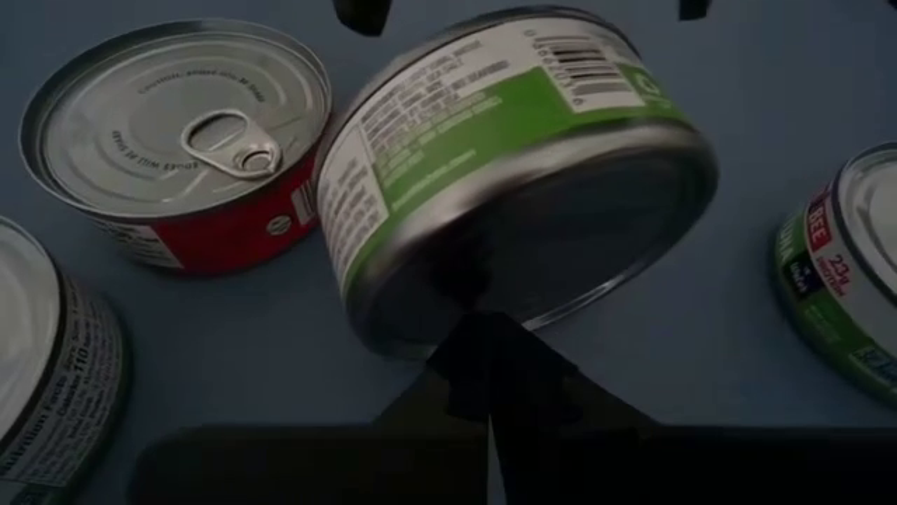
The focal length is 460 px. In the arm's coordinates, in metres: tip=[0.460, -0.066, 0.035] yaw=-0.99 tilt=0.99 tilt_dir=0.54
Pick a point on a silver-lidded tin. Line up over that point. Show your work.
Silver-lidded tin: at (515, 169)
Going straight down, the gripper lands at: (493, 335)
Gap right in the image ≈ -0.004 m
Gap up in the image ≈ -0.001 m
Image right, in the arm's axes = (cos(yaw), sin(yaw)) = (cos(-0.99), sin(-0.99)) = (0.549, -0.836)
Image up, in the arm's axes = (-sin(yaw), cos(yaw)) = (0.836, 0.549)
Move = gap right * image right + gap up * image up = -0.004 * (0.549, -0.836) + (-0.001) * (0.836, 0.549) = (-0.003, 0.003) m
Goal = tip + move = (0.460, -0.066) + (-0.003, 0.003) = (0.457, -0.063) m
Length of the move = sqrt((-0.003)^2 + 0.003^2) = 0.004 m
Lined up already (within 0.02 m)? 0.004 < 0.02, so yes
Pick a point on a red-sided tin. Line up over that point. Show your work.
Red-sided tin: at (173, 125)
Going straight down, the gripper lands at: (493, 335)
Gap right in the image ≈ -0.092 m
Gap up in the image ≈ 0.060 m
Image right, in the arm's axes = (cos(yaw), sin(yaw)) = (cos(-0.99), sin(-0.99)) = (0.549, -0.836)
Image up, in the arm's axes = (-sin(yaw), cos(yaw)) = (0.836, 0.549)
Move = gap right * image right + gap up * image up = -0.092 * (0.549, -0.836) + 0.060 * (0.836, 0.549) = (0.000, 0.110) m
Goal = tip + move = (0.460, -0.066) + (0.000, 0.110) = (0.460, 0.044) m
Length of the move = sqrt(0.000^2 + 0.110^2) = 0.110 m
Lined up already (within 0.02 m)? 0.110 >= 0.02, so no
